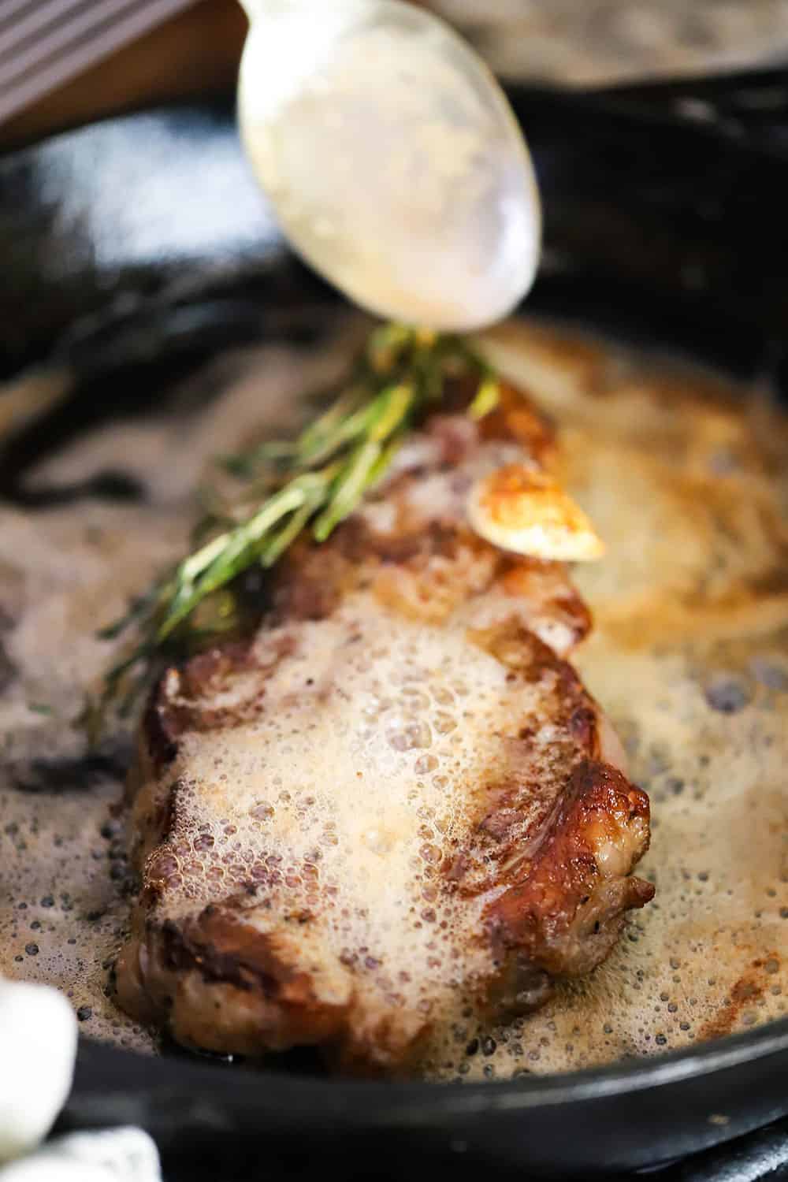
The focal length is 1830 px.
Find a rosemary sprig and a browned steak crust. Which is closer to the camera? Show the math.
Rosemary sprig: at (293, 491), depth ≈ 43.8 cm
Browned steak crust: at (382, 789), depth ≈ 37.2 cm
Depths: 37.2 < 43.8
Closer to the camera: browned steak crust
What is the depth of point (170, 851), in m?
0.36
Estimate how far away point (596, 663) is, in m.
0.45
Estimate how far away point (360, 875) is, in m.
0.36
